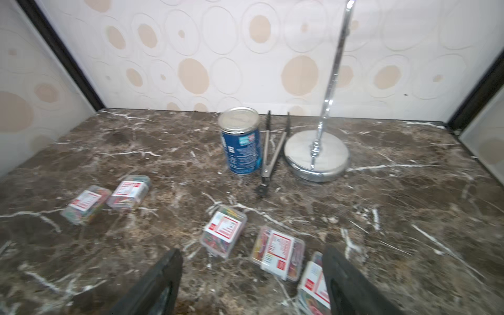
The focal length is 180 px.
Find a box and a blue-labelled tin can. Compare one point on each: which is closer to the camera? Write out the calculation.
Box: pixel (279, 250), depth: about 25.5 cm
Blue-labelled tin can: pixel (239, 120), depth: about 34.3 cm
Depths: 25.5 < 34.3
Closer to the camera: box
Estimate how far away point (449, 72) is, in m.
0.43
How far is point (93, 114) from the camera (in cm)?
71.4
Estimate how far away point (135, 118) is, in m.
0.61
